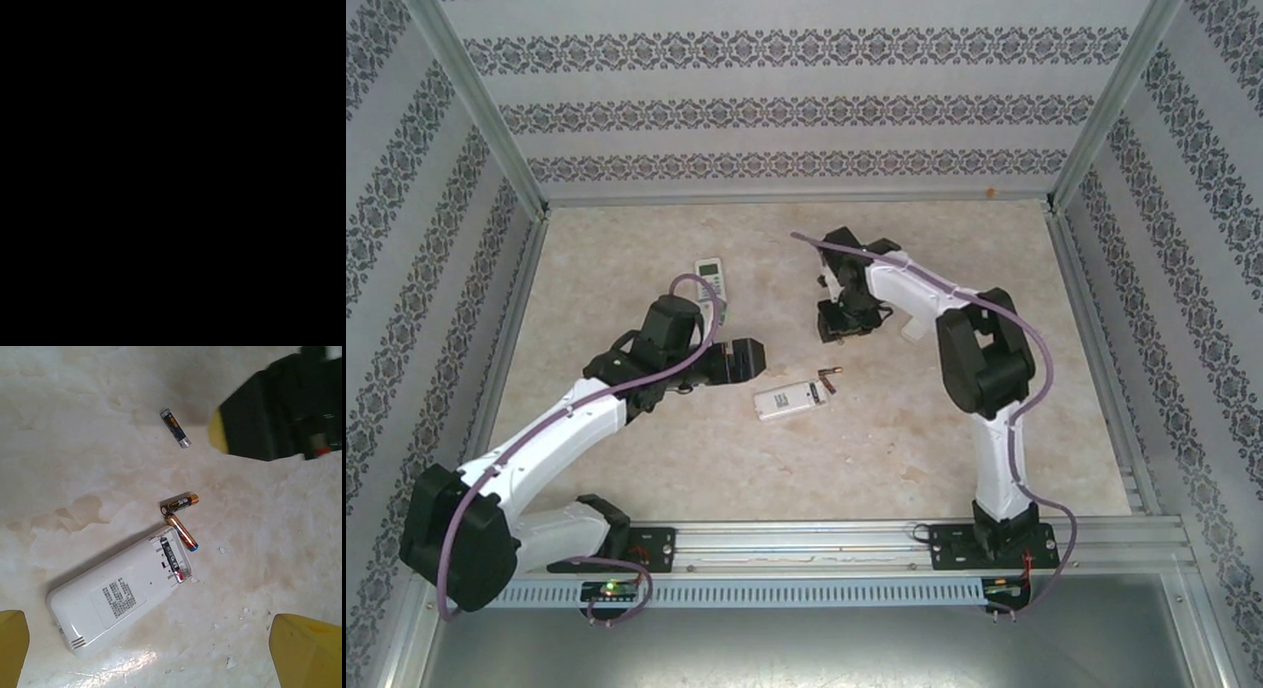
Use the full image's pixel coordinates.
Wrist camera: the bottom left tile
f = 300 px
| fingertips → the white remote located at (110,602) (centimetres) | 13.7 |
